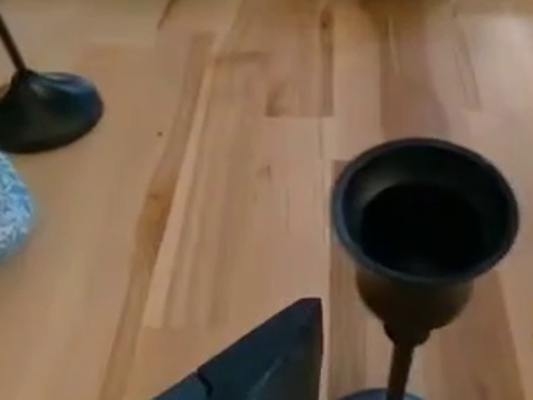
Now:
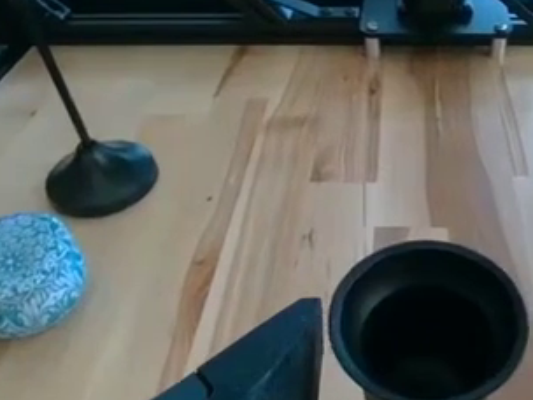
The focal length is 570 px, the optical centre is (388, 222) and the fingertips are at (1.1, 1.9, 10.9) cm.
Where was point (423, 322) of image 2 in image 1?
[410, 221]
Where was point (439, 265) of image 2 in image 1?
[433, 163]
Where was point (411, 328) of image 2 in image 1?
[399, 228]
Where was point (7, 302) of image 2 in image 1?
out of view
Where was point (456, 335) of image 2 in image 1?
[443, 234]
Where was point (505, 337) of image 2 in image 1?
[493, 230]
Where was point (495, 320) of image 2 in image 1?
[485, 212]
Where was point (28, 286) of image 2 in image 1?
out of view
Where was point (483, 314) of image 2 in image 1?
[474, 210]
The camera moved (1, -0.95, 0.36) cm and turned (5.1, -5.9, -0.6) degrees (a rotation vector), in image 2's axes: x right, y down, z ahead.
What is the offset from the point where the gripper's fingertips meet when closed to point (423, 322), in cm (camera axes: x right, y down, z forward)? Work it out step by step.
In image 1: (410, 221)
Lens distortion: small
Without the rotation = (410, 221) rotated by (-5.1, 5.9, 0.6) degrees = (469, 273)
Shift in y = 273 - 322 = -49 px
Pixels from centre = 273 - 222 = 51 px
Depth = (focal length · move down - pixels from centre · move ahead) / shift = (570 · (-0.95) - 51 · 0.36) / (-49) = (-541.5 - 18.36) / (-49) = -559.86 / (-49) = 11.4 cm
Right of the camera = (x - centre x) · depth / focal length = (423 - 388) · 11.4 / 570 = 0.7 cm
Down from the camera = (y - centre y) · depth / focal length = (322 - 222) · 11.4 / 570 = 2.0 cm
From the fingertips = (right, down, depth) - fingertips = (0.7, 2.0, 11.4) - (1.1, 1.9, 10.9) = (-0.4, 0.1, 0.5) cm
Between the fingers? yes
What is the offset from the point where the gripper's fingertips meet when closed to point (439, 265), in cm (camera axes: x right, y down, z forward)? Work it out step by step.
In image 1: (433, 163)
Lens distortion: small
Without the rotation = (433, 163) rotated by (-5.1, 5.9, 0.6) degrees = (493, 214)
Shift in x = 493 - 439 = 54 px
Pixels from centre = 493 - 388 = 105 px
Depth = (focal length · move right - pixels from centre · move ahead) / shift = (570 · 1 - 105 · 0.36) / 54 = (570 - 37.8) / 54 = 532.2 / 54 = 9.9 cm
Right of the camera = (x - centre x) · depth / focal length = (439 - 388) · 9.9 / 570 = 0.9 cm
Down from the camera = (y - centre y) · depth / focal length = (265 - 222) · 9.9 / 570 = 0.7 cm
From the fingertips = (right, down, depth) - fingertips = (0.9, 0.7, 9.9) - (1.1, 1.9, 10.9) = (-0.2, -1.2, -1.0) cm
Between the fingers? maybe
